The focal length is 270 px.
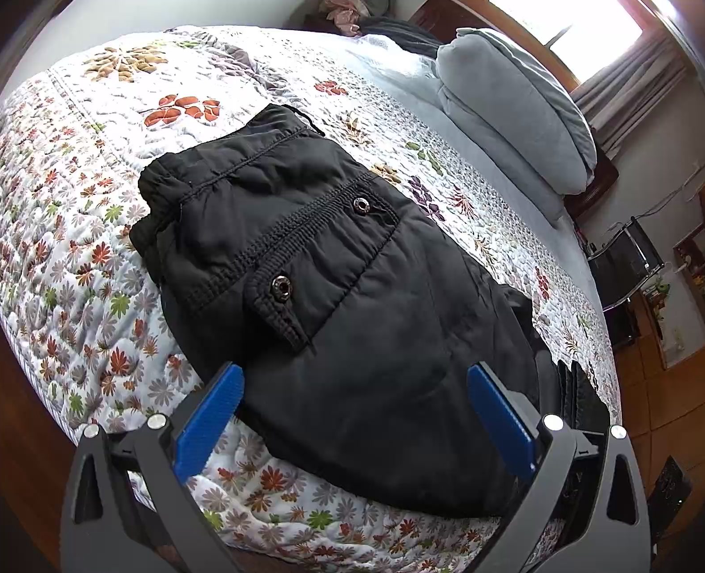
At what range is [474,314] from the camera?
7.64 inches

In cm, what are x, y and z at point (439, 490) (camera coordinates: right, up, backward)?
(4.9, -11.5, -11.7)

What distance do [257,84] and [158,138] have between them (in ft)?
0.63

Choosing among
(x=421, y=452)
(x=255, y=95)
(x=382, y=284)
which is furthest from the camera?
(x=255, y=95)

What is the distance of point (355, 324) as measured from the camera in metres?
0.14

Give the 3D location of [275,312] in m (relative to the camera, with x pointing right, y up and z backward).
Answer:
(-0.032, -0.011, -0.112)

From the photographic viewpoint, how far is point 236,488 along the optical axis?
0.10 m

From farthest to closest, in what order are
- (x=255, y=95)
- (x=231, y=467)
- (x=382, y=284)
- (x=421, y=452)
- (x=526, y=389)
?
(x=255, y=95) > (x=526, y=389) > (x=382, y=284) > (x=421, y=452) > (x=231, y=467)

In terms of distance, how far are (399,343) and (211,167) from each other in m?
0.13

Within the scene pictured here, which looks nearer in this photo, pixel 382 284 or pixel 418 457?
pixel 418 457

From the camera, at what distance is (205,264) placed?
98 millimetres

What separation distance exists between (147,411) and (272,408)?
0.07 metres

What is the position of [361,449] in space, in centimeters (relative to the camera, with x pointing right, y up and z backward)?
(0.4, -7.5, -11.0)

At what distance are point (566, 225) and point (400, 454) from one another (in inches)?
58.50

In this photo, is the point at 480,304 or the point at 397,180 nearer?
the point at 480,304

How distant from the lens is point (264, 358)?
0.11m

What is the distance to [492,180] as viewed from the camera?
655mm

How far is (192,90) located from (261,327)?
27.0cm

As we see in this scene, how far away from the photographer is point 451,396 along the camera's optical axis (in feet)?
0.48

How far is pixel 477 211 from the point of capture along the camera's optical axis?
1.515ft

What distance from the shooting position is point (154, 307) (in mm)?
113

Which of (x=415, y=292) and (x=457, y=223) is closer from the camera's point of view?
(x=415, y=292)

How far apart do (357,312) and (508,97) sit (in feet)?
2.89
